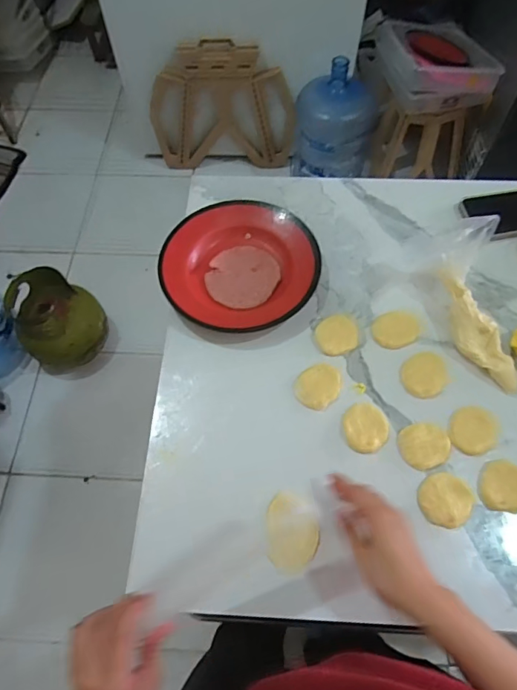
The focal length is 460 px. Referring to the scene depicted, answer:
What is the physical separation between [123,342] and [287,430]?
1.108 metres

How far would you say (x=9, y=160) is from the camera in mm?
1951

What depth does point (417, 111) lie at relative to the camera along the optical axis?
1.472 metres

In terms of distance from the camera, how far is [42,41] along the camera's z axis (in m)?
2.230

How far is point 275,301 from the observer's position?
611 millimetres

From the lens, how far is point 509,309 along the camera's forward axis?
0.597 m

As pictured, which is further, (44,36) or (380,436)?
(44,36)

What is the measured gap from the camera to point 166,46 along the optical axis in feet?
5.214

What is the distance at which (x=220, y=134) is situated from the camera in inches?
70.67

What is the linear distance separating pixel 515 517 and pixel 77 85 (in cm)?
246.8

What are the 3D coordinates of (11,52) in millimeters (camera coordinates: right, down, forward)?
(-1156, -1369, 2133)

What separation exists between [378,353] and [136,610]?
1.255 feet

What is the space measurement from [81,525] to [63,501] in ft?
0.317

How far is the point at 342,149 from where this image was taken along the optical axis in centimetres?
160.6

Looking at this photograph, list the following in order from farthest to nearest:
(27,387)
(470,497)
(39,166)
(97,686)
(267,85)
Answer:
(39,166)
(267,85)
(27,387)
(470,497)
(97,686)

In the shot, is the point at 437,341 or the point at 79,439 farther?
the point at 79,439

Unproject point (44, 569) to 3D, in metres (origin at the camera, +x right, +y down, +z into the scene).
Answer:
(-0.619, 0.647, 1.317)

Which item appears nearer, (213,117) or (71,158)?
(213,117)

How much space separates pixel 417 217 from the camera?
684 mm

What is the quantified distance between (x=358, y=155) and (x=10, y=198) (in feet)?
4.572

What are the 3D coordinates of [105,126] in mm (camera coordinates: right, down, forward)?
(-680, -967, 2020)

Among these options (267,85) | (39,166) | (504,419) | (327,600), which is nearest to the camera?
(327,600)

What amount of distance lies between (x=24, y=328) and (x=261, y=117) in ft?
3.681
